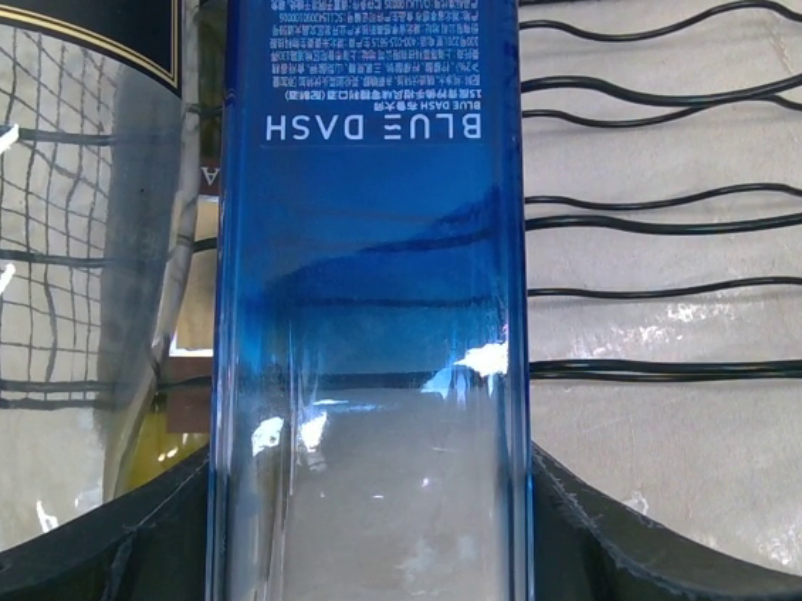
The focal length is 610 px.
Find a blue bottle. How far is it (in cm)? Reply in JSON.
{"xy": [371, 567], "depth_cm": 10.6}
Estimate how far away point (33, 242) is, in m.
0.133
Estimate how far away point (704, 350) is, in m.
0.270
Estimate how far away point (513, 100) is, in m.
0.120
